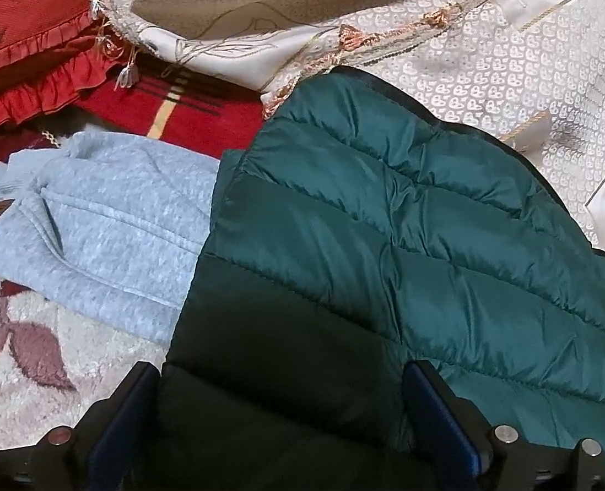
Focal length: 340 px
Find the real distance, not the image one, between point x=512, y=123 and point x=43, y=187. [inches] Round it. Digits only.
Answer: 14
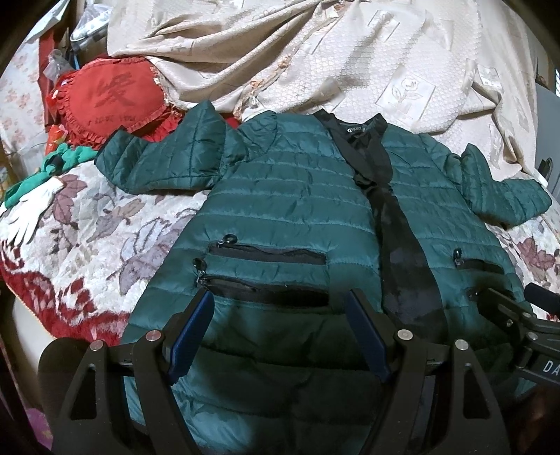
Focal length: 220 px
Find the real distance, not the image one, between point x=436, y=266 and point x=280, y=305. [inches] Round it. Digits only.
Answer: 6
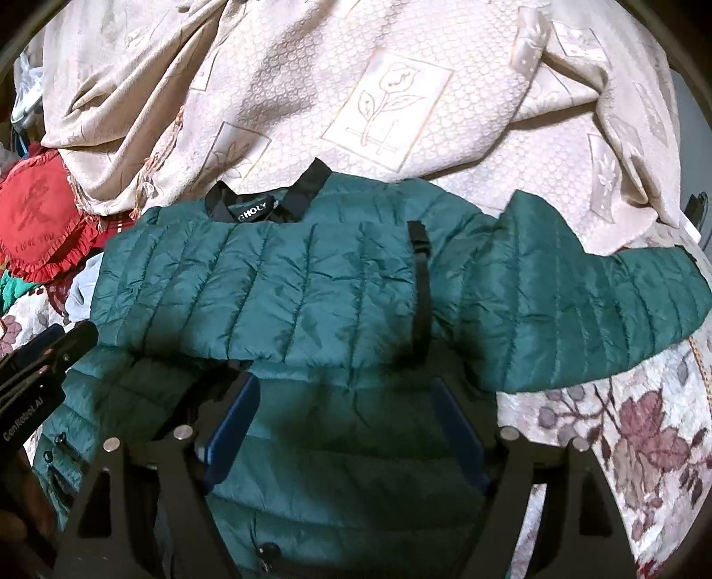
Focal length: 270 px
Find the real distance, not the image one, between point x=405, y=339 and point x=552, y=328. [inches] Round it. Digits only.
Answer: 5
